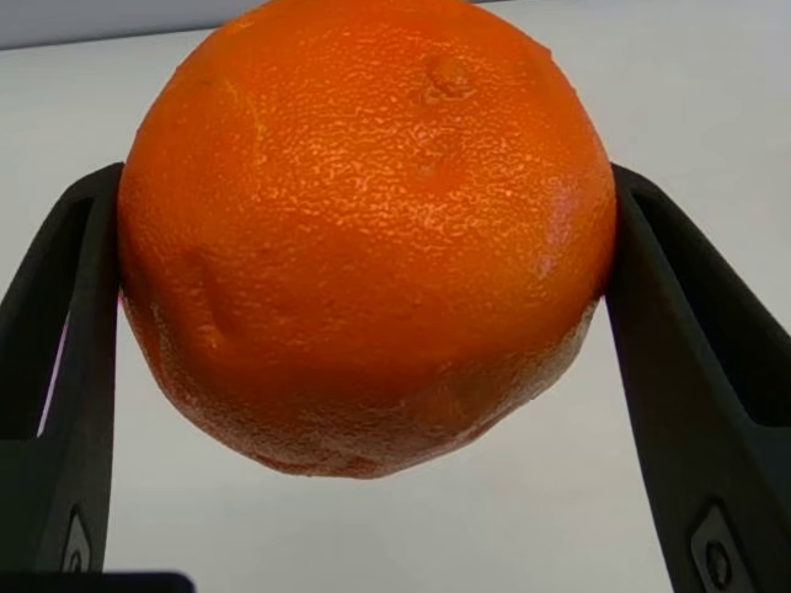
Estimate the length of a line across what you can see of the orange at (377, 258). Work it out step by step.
Physical size ≈ 6.5 cm
Edge pixels: (257, 7), (465, 443)
Apparent size = √((465 - 257)² + (443 - 7)²) = 483 px
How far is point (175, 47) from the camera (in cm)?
45.6
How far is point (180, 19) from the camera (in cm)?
45.4
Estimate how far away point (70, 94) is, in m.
0.44
